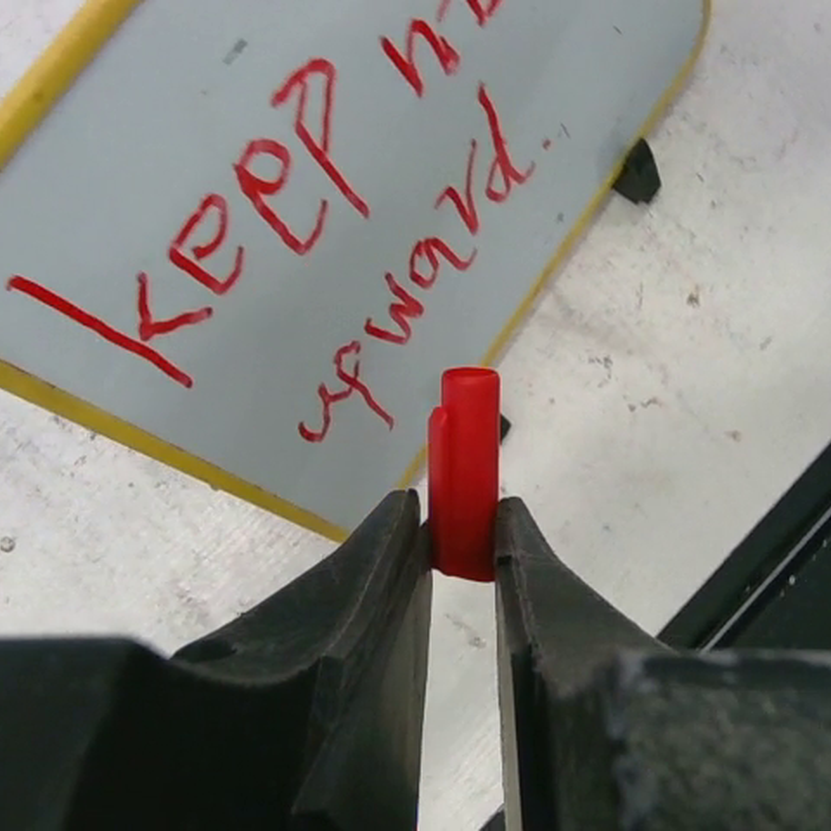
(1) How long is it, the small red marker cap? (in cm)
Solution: 4 centimeters or so.
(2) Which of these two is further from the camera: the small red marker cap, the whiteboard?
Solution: It would be the whiteboard.
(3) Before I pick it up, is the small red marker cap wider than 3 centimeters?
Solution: No
